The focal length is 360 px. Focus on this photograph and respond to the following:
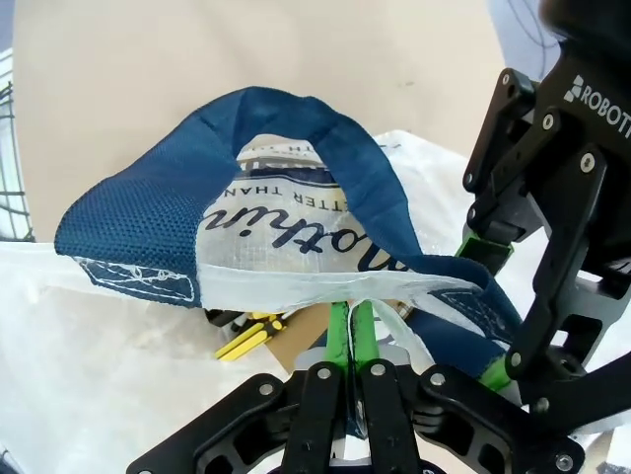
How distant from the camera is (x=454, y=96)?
16.68 inches

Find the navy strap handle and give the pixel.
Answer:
[148,212]

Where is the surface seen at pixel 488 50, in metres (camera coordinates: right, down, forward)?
(0.253, -0.292, 0.444)

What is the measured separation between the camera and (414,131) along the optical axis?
1.327ft

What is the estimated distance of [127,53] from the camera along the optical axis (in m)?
0.295

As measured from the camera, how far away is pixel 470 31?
436mm

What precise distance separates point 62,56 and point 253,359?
387 millimetres

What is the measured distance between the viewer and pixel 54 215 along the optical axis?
0.931ft

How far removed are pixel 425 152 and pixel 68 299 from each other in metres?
0.426

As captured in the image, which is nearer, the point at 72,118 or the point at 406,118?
the point at 72,118

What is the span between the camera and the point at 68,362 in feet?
0.959

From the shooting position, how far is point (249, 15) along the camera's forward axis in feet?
1.100

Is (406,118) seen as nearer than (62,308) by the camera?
No

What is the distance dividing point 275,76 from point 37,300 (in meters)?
0.344

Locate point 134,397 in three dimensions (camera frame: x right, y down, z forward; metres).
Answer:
(-0.195, 0.160, 0.315)

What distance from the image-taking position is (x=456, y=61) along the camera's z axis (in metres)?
0.427

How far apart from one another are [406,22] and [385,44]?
0.060 m
